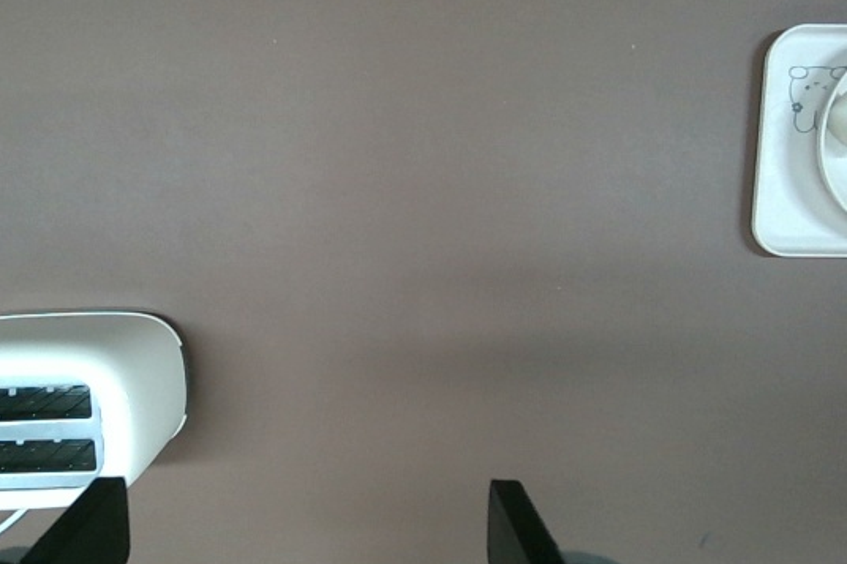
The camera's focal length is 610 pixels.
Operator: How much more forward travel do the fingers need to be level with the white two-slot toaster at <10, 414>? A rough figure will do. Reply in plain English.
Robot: 303 millimeters along the approach axis.
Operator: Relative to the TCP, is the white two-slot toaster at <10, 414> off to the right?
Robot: no
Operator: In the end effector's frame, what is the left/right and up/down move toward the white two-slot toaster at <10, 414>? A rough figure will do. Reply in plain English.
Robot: Shift 251 millimeters left and 66 millimeters down.
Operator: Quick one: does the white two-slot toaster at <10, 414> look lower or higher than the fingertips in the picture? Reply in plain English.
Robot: The white two-slot toaster at <10, 414> is higher in the picture.
